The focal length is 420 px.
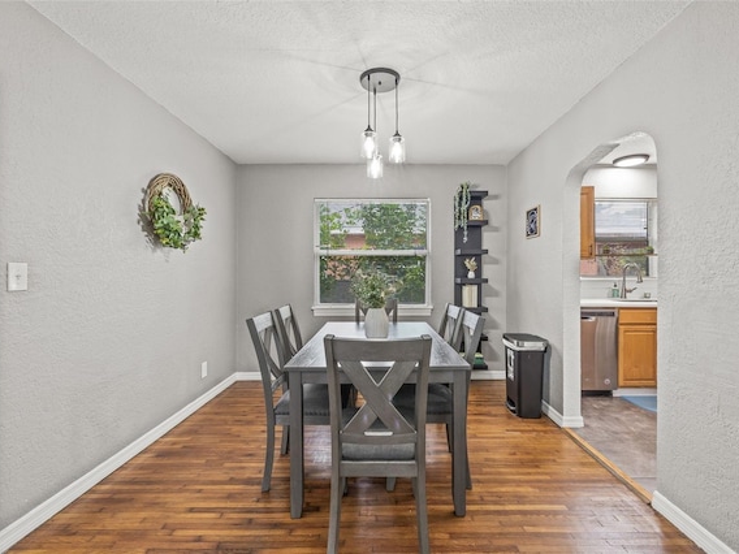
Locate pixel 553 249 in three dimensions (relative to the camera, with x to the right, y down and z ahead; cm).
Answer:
(153, -23, 347)

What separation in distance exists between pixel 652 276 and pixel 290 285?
13.2ft

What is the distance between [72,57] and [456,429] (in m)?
2.81

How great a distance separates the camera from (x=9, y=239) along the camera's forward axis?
1959 millimetres

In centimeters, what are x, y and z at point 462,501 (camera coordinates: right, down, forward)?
(46, 111, 208)

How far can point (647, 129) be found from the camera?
7.38 ft

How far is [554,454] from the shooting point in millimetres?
2808

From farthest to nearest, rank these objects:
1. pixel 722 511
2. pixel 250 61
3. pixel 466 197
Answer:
pixel 466 197, pixel 250 61, pixel 722 511

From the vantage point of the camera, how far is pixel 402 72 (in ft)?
8.59

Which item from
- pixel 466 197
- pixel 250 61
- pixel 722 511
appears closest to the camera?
pixel 722 511

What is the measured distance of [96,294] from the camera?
2549mm

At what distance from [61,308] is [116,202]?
0.79m

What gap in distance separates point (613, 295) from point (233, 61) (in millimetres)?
4288

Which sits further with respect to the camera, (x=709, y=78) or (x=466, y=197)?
(x=466, y=197)

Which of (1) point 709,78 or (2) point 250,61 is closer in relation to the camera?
(1) point 709,78

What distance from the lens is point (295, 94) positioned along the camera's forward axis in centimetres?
296

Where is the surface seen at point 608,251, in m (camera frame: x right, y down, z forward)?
(2.65, -0.28, 4.63)

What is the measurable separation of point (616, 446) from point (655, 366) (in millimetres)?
1531

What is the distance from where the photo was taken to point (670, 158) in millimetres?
2065

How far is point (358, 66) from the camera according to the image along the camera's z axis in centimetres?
257

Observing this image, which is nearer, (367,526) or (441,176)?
(367,526)

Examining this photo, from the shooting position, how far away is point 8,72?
6.38ft

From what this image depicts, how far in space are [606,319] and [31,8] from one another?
4644 mm
